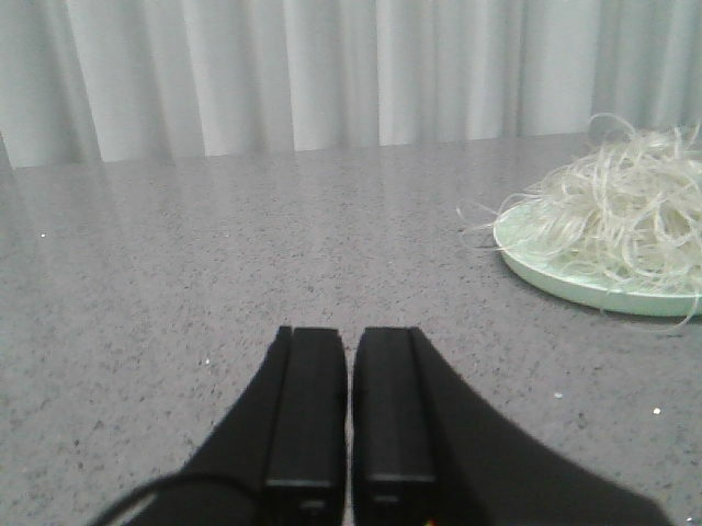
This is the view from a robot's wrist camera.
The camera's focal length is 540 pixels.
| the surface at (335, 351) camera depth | 10.6 centimeters |
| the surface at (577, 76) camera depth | 75.4 centimeters |
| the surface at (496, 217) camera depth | 49.8 centimeters |
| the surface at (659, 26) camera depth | 73.9 centimeters |
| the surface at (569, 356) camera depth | 29.9 centimeters |
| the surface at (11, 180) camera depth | 74.6 centimeters |
